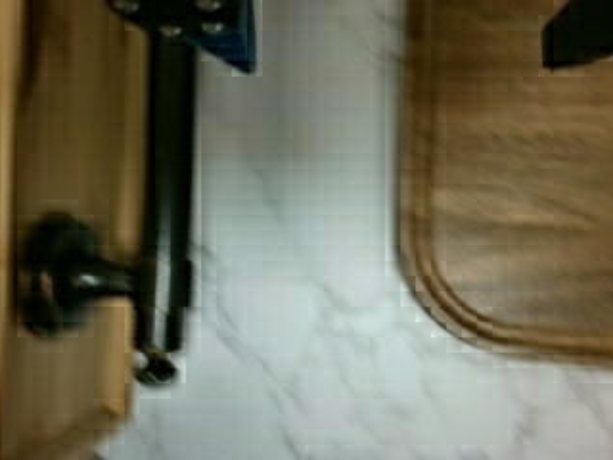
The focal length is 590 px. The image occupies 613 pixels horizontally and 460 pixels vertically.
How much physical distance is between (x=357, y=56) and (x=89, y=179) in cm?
15.2

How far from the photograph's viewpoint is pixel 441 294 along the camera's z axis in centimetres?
29.1

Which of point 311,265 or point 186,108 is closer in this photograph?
point 186,108

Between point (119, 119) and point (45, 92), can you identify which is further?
point (119, 119)

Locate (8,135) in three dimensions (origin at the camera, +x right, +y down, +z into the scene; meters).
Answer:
(-0.102, -0.032, 0.197)

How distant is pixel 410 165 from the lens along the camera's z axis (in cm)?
29.6

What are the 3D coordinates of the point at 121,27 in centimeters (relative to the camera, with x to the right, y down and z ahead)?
(-9.3, -10.1, 29.2)

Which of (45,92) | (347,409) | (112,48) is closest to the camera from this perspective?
(45,92)

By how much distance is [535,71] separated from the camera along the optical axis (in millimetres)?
291

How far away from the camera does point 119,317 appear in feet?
0.99

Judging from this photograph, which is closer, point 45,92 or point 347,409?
point 45,92

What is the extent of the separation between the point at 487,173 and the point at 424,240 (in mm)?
44

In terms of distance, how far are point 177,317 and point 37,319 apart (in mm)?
52

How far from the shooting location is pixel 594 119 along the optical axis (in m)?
0.29

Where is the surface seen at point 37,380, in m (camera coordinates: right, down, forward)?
(-0.107, 0.060, 0.232)

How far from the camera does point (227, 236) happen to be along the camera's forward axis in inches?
12.62

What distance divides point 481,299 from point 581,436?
0.08 m

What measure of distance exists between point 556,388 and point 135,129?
0.25m

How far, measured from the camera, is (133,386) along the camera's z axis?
12.48 inches

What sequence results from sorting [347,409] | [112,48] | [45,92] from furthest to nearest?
[347,409] > [112,48] > [45,92]

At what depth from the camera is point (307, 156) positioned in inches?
12.48

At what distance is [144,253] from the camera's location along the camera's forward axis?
0.23 metres

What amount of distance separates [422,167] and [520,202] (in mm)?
49
